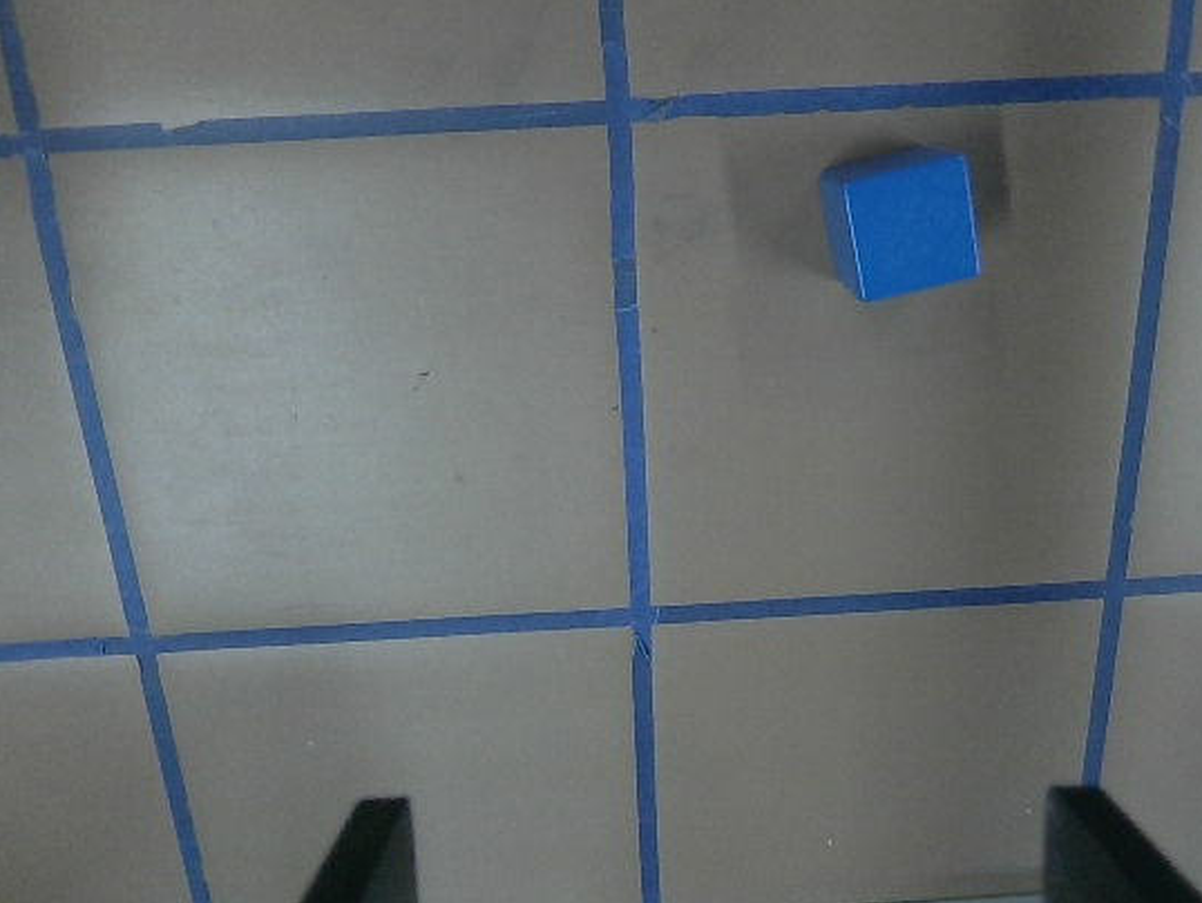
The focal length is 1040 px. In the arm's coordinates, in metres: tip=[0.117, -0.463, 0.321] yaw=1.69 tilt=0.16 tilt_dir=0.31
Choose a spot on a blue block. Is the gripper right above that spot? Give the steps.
Blue block: pixel (901, 206)
Going straight down, the gripper lands at: (649, 379)
Offset right in the picture: about 0.098 m
Offset up in the picture: about 0.077 m
Picture right, in the arm's axes = (cos(yaw), sin(yaw)) = (cos(1.69), sin(1.69)) = (-0.119, 0.993)
Picture up, in the arm's axes = (-sin(yaw), cos(yaw)) = (-0.993, -0.119)
Move = offset right * picture right + offset up * picture up = 0.098 * (-0.119, 0.993) + 0.077 * (-0.993, -0.119) = (-0.088, 0.088) m
Goal = tip + move = (0.117, -0.463) + (-0.088, 0.088) = (0.029, -0.375) m
Distance to move = sqrt((-0.088)^2 + 0.088^2) = 0.124 m
Lined up (within 0.02 m)? 0.124 >= 0.02, so no
